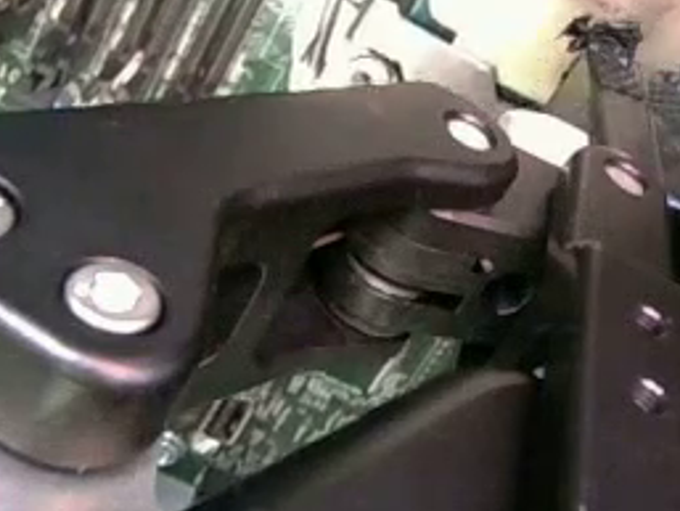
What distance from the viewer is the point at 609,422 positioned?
0.076 meters

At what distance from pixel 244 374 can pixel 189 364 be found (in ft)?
0.094

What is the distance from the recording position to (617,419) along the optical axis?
7.7cm

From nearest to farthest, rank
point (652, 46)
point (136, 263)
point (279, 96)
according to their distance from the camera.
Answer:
point (136, 263) → point (279, 96) → point (652, 46)

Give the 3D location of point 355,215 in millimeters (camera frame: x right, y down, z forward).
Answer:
(2, -4, 108)

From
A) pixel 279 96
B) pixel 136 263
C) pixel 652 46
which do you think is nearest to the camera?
pixel 136 263

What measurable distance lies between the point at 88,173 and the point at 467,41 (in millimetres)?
94

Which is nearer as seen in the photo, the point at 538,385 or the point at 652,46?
the point at 538,385

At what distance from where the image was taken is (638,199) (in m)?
0.116

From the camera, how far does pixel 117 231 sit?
0.261 feet

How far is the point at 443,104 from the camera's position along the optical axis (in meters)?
0.116

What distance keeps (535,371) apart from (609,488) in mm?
24

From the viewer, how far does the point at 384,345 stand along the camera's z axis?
0.112 m

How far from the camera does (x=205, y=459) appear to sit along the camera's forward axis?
0.767 feet

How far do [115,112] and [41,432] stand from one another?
0.099 feet

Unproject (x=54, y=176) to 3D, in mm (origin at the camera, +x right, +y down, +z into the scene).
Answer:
(-21, -6, 82)

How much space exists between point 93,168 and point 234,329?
23 mm

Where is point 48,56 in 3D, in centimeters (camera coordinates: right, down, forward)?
(-4.5, -3.1, 17.3)

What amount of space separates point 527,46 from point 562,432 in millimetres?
100

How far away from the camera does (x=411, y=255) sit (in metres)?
0.109

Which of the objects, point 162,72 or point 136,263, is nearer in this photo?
point 136,263

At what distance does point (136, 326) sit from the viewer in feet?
0.238

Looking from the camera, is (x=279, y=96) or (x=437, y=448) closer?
(x=437, y=448)
